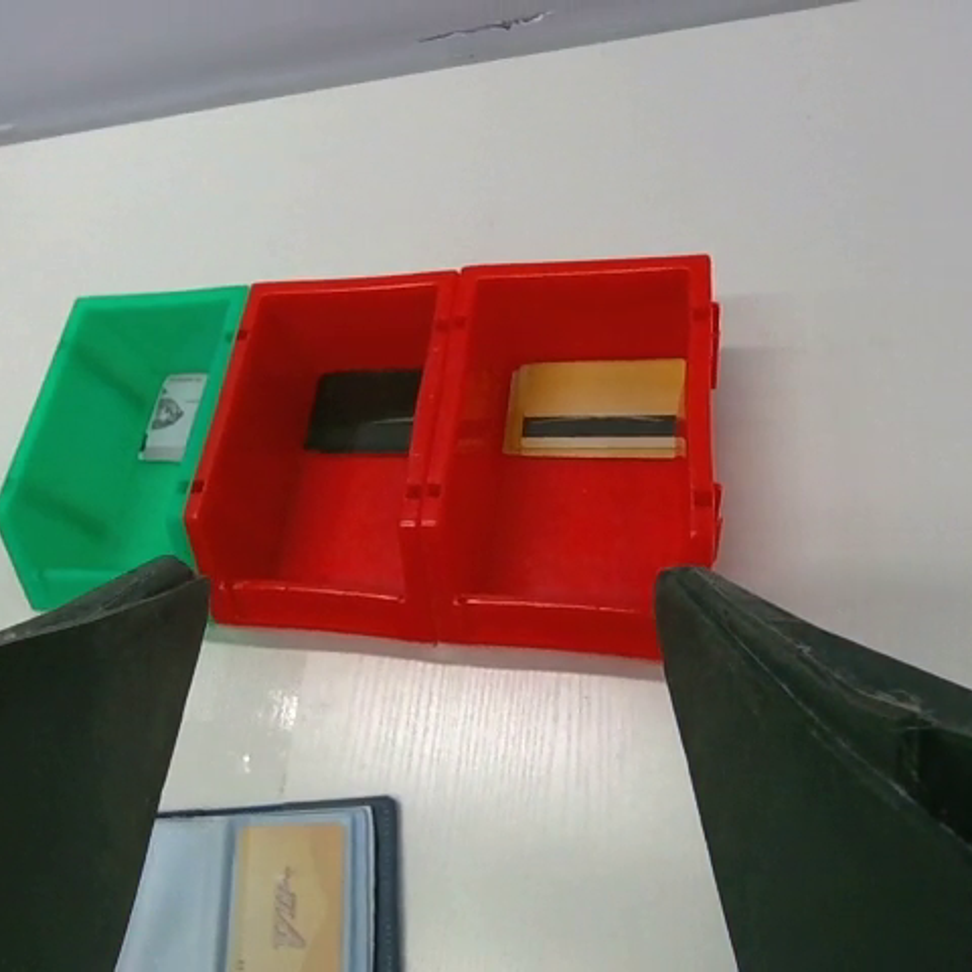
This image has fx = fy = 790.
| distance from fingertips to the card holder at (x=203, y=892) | 291 millimeters. |
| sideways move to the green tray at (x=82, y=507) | 204 millimeters to the left. |
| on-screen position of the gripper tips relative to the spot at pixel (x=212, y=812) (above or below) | Above. |
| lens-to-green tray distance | 453 millimeters. |
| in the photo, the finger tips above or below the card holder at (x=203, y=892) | Above. |
